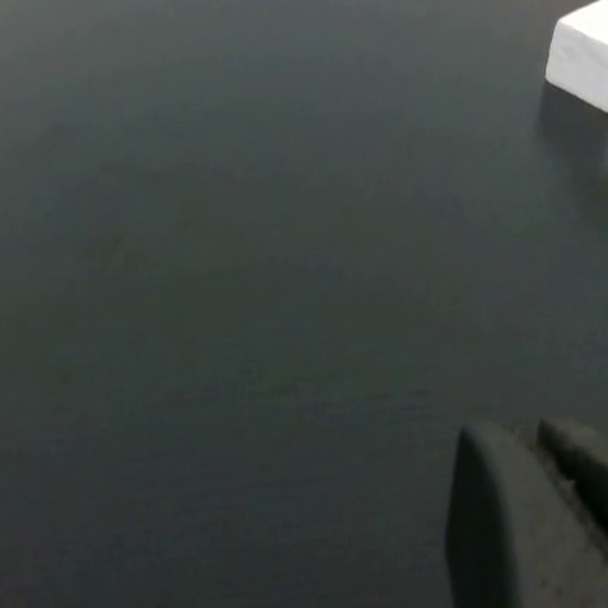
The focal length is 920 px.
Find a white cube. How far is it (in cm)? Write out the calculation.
Pixel: (604, 44)
Edges: (601, 0), (601, 109)
Size in the image = 109 - 0 = 109 px
Physical size ≈ 4.4 cm
Distance = focal length · physical size / size in the image = 920 · 4.4 / 109 = 37.1 cm
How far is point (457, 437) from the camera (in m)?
0.243
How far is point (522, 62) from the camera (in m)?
0.387
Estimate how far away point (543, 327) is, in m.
0.271
